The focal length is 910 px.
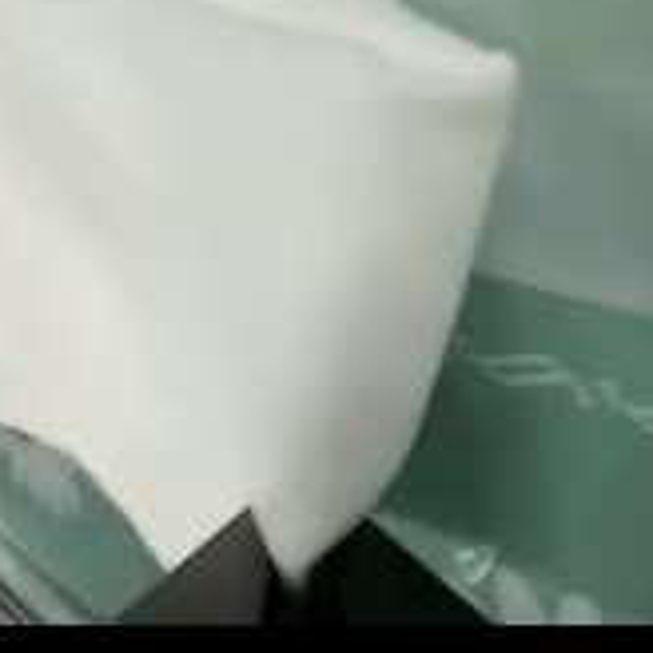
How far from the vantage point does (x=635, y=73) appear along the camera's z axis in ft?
0.482

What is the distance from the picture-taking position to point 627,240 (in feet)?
0.491

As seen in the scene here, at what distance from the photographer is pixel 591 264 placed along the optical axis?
0.155 metres

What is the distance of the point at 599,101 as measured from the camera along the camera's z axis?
153mm

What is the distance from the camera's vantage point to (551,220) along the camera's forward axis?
157 mm

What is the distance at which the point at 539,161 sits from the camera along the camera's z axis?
0.505 feet

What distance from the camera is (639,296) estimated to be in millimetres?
150

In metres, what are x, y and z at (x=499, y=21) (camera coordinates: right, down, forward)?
(0.030, -0.052, 0.160)

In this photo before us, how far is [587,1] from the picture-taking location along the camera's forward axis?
148 millimetres

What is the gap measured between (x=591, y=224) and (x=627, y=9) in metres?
0.033

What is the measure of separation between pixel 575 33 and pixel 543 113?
14 mm

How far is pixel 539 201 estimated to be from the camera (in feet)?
0.515

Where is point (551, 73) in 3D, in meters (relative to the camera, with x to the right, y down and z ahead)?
(0.038, -0.043, 0.157)

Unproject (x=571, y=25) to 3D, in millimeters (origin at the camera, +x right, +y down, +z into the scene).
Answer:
(40, -49, 151)
